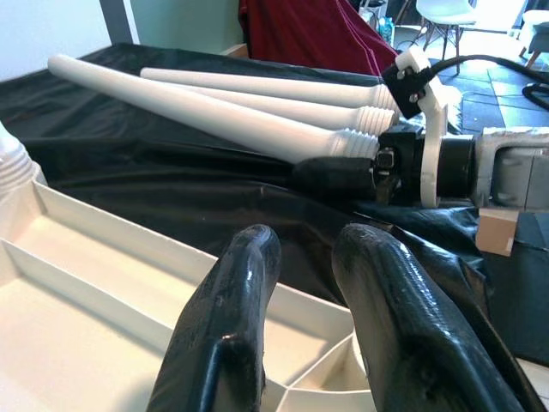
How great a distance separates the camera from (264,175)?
1.158ft

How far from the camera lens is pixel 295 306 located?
0.21 metres

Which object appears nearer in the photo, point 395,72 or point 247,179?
point 395,72

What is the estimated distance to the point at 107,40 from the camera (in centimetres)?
70.0

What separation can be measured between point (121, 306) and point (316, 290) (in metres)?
0.12

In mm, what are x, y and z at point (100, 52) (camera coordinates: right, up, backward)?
(-372, 323, -724)

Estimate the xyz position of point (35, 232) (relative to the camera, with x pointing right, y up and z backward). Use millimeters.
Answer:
(-190, -19, -271)

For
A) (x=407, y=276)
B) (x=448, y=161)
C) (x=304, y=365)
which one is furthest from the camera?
(x=448, y=161)

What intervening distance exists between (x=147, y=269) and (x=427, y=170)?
21.2 centimetres

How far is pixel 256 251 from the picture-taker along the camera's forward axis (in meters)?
0.08

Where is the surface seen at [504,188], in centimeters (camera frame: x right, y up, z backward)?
(15.8, 1.3, -24.2)

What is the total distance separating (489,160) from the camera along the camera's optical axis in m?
0.24

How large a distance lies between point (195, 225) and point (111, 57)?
0.60 meters

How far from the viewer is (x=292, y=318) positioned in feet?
0.70

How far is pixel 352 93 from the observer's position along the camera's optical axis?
0.40 m

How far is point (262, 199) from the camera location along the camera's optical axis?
0.32 m

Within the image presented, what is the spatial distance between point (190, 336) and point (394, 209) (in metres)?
0.27

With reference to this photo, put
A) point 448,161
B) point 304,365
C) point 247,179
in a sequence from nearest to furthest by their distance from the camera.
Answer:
point 304,365 < point 448,161 < point 247,179

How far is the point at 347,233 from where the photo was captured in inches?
3.65

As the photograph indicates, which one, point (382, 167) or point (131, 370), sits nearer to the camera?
point (131, 370)

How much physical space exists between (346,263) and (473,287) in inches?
7.74

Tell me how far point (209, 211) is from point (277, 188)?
6.7cm

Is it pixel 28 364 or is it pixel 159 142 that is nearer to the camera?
pixel 28 364
